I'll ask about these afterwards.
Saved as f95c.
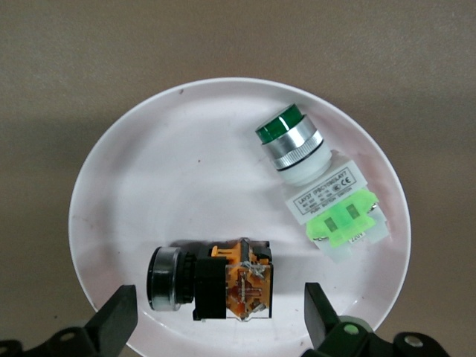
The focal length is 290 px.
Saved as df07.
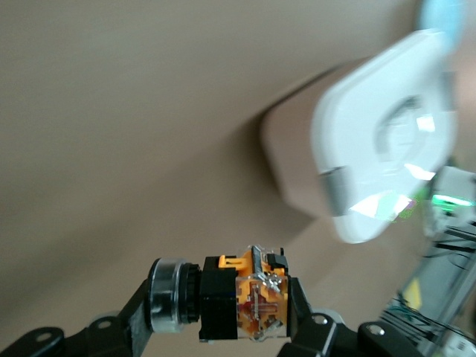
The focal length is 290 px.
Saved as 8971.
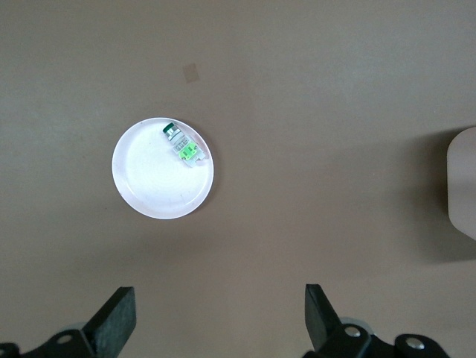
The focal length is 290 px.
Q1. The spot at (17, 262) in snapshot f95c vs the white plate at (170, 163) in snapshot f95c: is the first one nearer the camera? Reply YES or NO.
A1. NO

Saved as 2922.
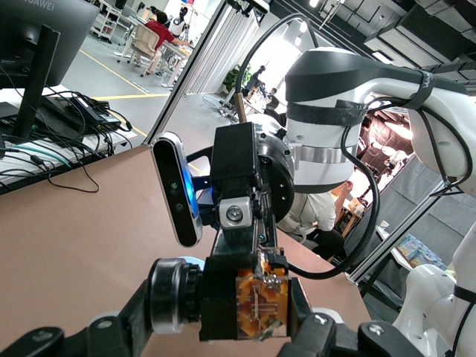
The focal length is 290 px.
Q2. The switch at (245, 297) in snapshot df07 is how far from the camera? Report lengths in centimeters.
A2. 13.2 cm

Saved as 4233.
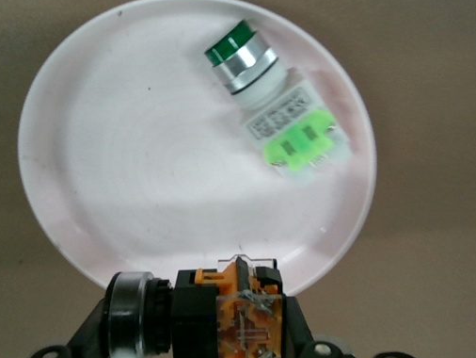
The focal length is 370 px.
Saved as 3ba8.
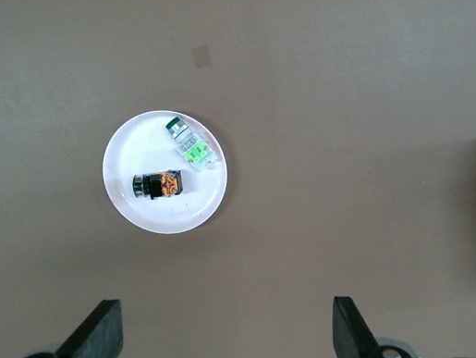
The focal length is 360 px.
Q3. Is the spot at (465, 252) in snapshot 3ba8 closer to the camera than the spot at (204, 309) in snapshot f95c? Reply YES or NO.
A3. NO

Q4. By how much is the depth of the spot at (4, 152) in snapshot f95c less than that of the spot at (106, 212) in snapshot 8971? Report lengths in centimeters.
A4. 38.7 cm

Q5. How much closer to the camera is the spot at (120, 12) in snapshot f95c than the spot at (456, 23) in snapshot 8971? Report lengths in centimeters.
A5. 34.3 cm

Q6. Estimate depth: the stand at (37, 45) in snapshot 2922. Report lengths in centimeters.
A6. 79.3 cm

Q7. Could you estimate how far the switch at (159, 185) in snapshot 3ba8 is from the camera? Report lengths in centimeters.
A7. 52.7 cm

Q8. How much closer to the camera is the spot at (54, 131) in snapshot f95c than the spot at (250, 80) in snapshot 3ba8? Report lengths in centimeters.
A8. 35.2 cm

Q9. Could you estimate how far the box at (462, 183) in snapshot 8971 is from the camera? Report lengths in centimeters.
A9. 48.3 cm

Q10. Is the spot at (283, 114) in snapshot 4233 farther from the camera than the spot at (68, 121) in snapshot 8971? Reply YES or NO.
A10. NO

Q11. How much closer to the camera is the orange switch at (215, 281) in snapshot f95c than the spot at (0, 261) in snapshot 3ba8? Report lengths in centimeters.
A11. 45.0 cm

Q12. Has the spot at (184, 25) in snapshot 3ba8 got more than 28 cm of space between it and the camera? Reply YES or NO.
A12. YES

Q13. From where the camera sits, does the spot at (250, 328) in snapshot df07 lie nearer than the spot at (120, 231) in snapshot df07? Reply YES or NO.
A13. YES

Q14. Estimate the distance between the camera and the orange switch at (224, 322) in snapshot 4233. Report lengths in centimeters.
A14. 13.3 cm

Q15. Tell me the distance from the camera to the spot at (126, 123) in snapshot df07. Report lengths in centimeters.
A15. 35.9 cm

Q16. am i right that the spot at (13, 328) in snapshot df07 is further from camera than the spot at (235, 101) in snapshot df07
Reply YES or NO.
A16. NO

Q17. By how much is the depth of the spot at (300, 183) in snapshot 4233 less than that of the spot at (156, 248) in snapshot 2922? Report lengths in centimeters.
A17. 60.9 cm

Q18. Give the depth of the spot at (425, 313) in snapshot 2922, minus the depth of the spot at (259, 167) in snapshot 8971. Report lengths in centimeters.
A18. 15.6 cm

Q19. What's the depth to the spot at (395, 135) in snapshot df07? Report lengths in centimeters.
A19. 42.0 cm

